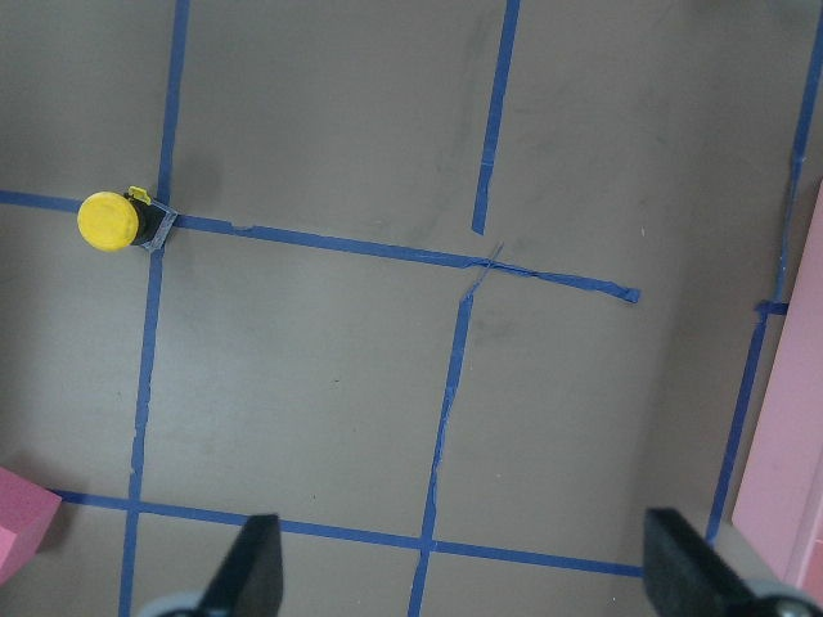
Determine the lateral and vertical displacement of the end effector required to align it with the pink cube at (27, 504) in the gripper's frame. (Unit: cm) Left by 31.4 centimetres and down by 12.4 centimetres
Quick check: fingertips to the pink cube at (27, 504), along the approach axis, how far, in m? 0.285 metres
